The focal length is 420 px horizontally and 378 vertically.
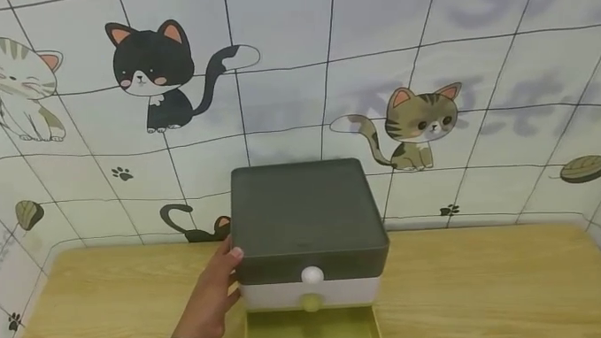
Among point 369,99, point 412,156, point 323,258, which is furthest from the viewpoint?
point 412,156

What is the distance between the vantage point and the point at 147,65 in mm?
539

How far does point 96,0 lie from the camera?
0.472 metres

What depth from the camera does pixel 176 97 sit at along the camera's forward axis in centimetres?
58.2

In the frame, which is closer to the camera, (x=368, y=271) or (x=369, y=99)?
(x=368, y=271)

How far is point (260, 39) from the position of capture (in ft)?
1.742

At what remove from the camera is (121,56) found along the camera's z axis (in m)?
0.524

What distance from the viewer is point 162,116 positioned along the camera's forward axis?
59.0cm

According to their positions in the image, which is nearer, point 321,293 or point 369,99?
point 321,293

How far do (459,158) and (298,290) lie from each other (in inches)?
14.53

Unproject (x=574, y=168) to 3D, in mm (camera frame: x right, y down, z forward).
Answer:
(431, 4, 750)

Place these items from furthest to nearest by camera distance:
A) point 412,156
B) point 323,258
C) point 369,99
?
1. point 412,156
2. point 369,99
3. point 323,258

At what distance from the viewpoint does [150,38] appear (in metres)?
0.514

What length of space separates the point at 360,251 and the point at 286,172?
195mm

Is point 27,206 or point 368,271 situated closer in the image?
point 368,271

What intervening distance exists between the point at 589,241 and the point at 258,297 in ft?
2.023

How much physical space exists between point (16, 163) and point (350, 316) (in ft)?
1.942

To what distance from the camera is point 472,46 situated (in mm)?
614

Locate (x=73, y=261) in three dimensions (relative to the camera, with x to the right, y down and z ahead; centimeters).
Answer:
(-44.2, 19.8, 75.3)

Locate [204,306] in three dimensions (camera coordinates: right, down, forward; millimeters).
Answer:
(-112, 181, 472)

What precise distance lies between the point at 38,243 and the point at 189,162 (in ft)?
1.133

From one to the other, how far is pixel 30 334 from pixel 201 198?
39.5 centimetres

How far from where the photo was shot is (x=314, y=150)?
69.6 centimetres
